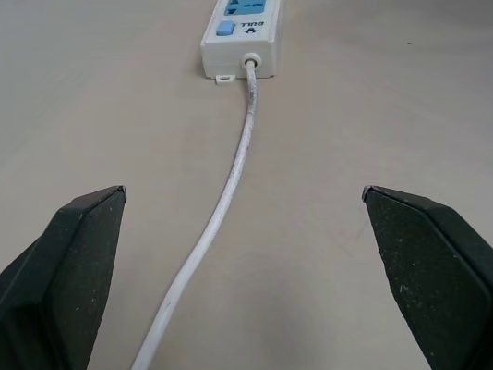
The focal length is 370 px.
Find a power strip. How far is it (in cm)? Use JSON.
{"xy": [242, 32], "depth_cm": 26.8}
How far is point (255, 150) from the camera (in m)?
0.234
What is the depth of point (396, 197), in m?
0.089
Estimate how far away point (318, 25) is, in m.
0.324
